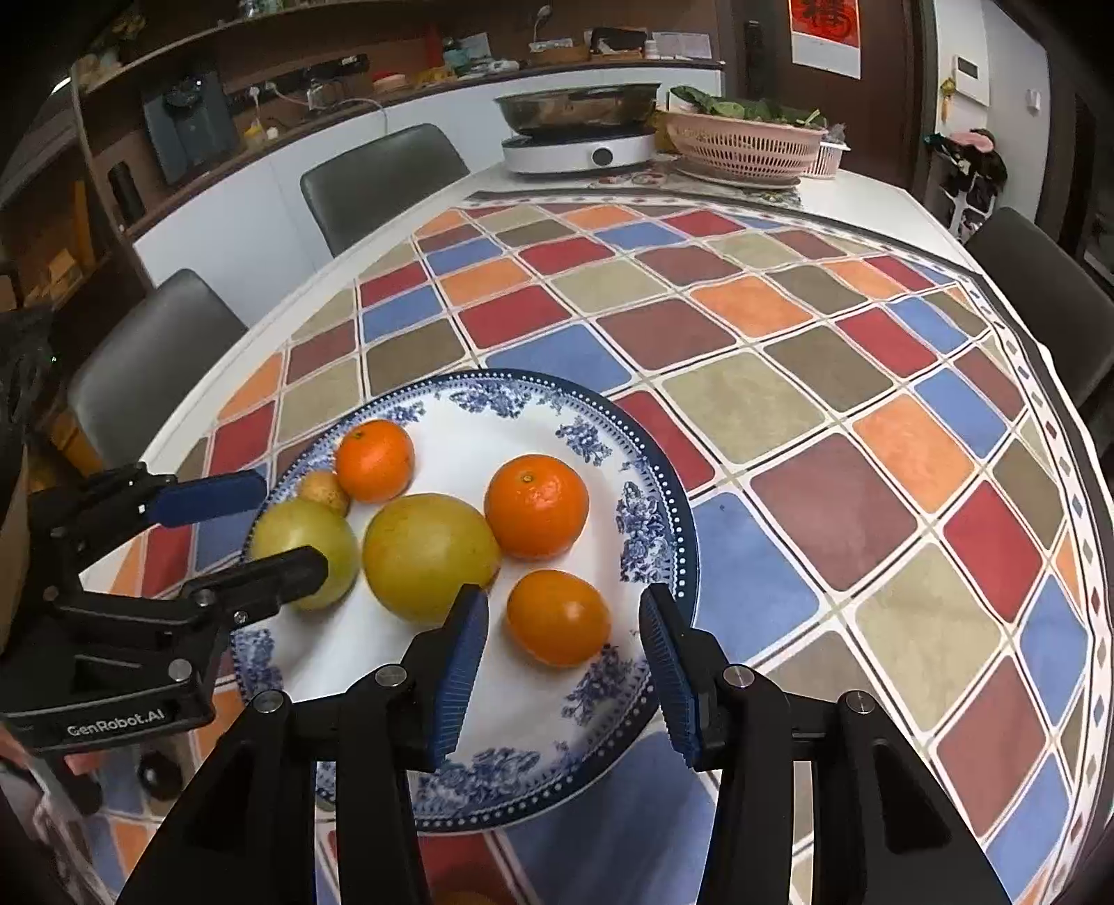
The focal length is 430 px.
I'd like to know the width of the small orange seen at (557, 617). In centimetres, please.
3.5 centimetres wide.

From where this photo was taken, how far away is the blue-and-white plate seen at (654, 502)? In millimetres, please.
The blue-and-white plate seen at (654, 502) sits about 166 millimetres away.

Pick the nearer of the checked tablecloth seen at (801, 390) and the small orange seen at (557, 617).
Looks like the small orange.

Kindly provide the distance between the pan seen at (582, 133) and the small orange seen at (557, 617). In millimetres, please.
I get 629 millimetres.

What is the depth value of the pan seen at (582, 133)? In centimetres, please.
That's 46.2 centimetres.

